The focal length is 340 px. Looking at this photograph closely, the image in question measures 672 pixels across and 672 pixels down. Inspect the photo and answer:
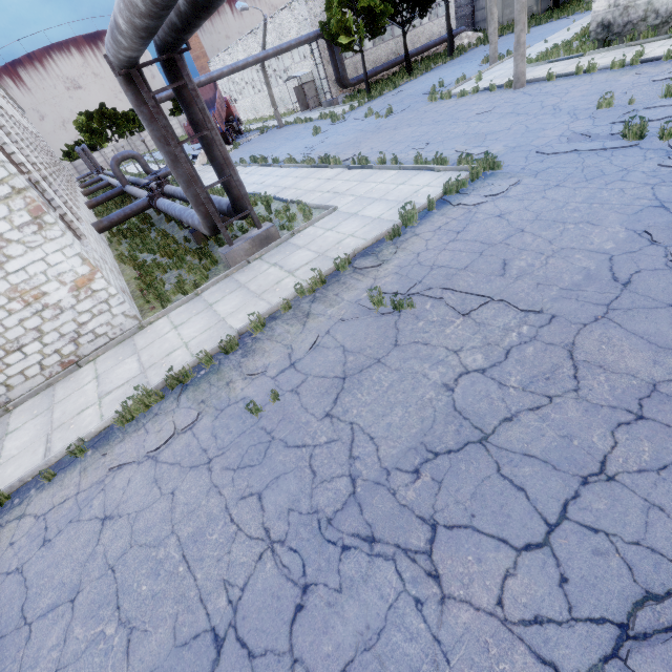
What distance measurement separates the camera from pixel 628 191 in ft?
21.4

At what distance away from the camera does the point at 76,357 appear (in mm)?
8648

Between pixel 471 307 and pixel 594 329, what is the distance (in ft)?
5.35

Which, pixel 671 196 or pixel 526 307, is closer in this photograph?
pixel 526 307

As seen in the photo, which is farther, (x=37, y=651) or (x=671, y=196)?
(x=671, y=196)

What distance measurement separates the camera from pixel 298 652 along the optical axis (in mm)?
2980

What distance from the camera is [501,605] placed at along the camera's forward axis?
2.79 m

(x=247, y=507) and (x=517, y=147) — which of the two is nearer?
(x=247, y=507)

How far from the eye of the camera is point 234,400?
5684 mm

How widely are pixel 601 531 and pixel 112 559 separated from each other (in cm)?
540

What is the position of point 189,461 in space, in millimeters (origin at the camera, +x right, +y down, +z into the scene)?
(-2183, 1870, 5008)

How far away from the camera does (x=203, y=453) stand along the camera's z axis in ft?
16.5

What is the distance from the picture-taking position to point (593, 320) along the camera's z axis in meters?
4.58

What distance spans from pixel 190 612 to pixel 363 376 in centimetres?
341

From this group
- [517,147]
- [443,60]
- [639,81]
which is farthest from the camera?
[443,60]

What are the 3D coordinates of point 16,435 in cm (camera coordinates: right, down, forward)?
(-669, 208, 703)

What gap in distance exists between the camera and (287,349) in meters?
6.24

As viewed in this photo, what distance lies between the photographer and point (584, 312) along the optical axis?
15.5ft

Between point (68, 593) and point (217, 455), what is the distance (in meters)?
2.21

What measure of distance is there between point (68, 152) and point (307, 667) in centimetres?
9232

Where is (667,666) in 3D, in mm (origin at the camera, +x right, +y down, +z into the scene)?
(2240, 2232, 2271)

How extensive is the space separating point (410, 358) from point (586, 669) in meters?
3.47

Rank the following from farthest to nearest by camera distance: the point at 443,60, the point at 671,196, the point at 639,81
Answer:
the point at 443,60 → the point at 639,81 → the point at 671,196
